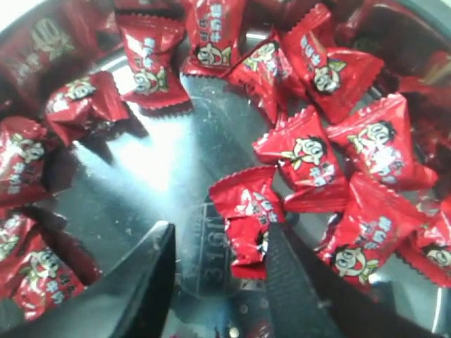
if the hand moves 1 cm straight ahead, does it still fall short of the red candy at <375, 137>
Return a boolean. true
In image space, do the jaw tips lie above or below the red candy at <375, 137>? below
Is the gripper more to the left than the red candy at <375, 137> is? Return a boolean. true
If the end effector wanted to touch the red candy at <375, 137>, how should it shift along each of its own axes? 5.7 cm to the right, 3.2 cm up and 2.2 cm forward
